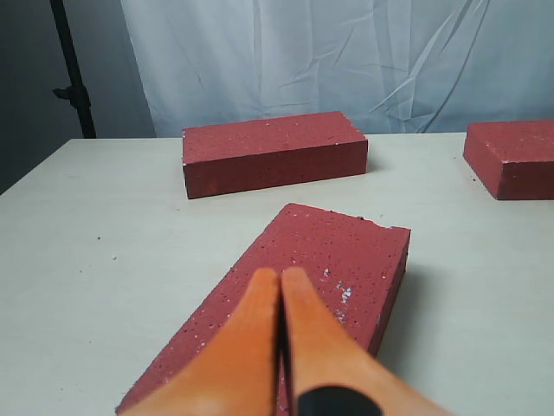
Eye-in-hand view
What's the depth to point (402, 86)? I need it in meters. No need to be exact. 0.70
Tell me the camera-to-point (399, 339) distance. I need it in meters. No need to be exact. 0.34
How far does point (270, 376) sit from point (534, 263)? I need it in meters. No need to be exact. 0.42
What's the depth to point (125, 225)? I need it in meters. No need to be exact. 0.50
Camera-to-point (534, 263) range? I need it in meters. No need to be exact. 0.40
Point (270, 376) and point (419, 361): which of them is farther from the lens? point (419, 361)
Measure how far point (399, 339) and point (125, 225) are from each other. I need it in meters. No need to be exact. 0.32
